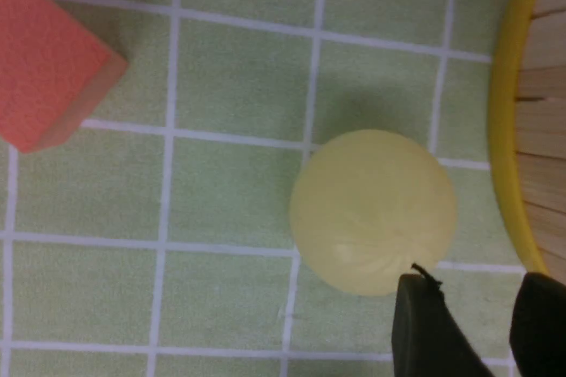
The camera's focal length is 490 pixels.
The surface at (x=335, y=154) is 0.022 m above the table.
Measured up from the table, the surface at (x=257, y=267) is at 0.000 m.
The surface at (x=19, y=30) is 0.036 m above the table.
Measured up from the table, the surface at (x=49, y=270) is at 0.000 m.
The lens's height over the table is 0.173 m.
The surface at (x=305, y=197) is 0.017 m above the table.
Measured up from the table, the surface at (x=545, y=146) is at 0.030 m.
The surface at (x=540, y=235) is 0.018 m above the table.
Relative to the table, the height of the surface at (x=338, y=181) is 0.026 m.
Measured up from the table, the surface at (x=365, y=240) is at 0.031 m.
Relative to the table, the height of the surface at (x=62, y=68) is 0.036 m.
